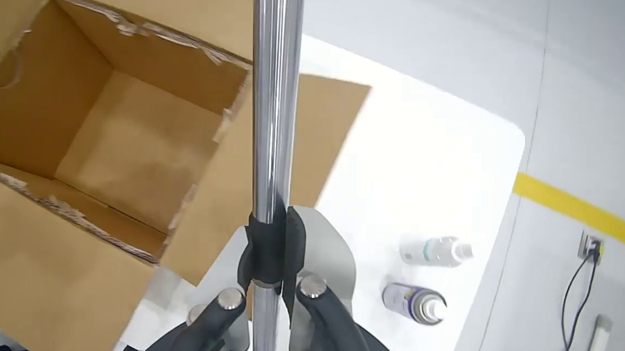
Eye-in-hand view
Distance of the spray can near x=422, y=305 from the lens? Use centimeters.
Roughly 31.1 cm.
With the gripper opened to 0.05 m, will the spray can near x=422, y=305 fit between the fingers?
Yes.
